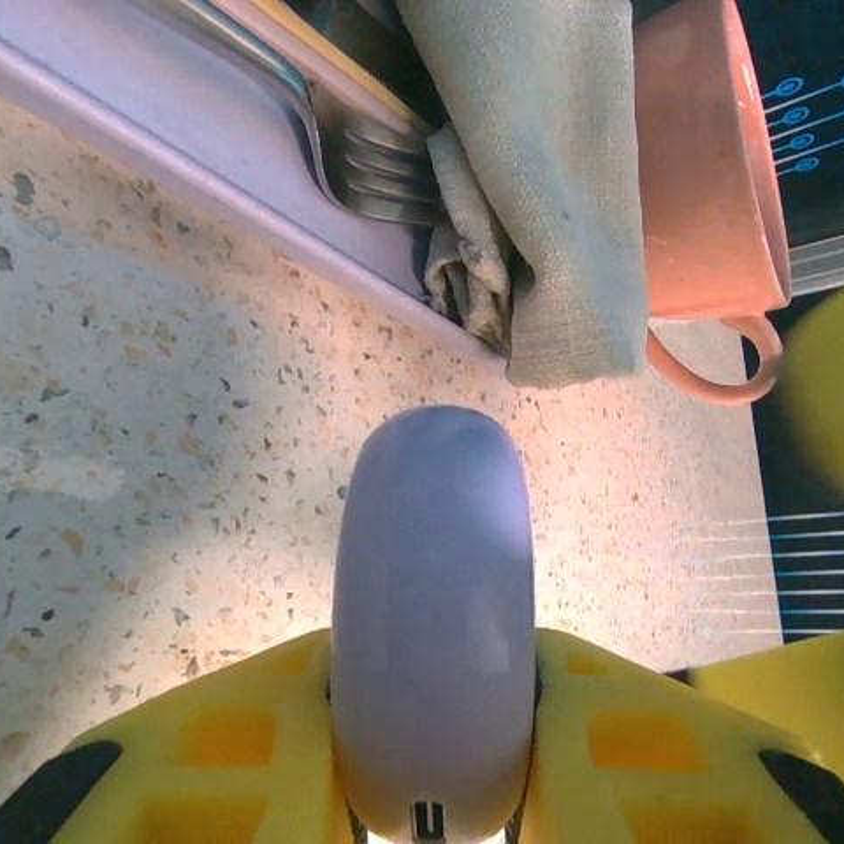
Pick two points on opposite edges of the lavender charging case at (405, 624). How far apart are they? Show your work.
Real span ≈ 1.9 cm
Edges: (333, 624), (533, 624)
Apparent span = 533 − 333 = 200 px
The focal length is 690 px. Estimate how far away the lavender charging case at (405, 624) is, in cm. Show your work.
Depth = focal length × real span ÷ apparent span = 690 × 1.9 ÷ 200 = 6.6 cm
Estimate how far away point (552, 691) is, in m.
0.07
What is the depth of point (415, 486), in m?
0.07
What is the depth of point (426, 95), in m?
0.18
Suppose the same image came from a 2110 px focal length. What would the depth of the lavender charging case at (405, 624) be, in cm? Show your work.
Depth = focal length × real span ÷ apparent span = 2110 × 1.9 ÷ 200 = 20.0 cm
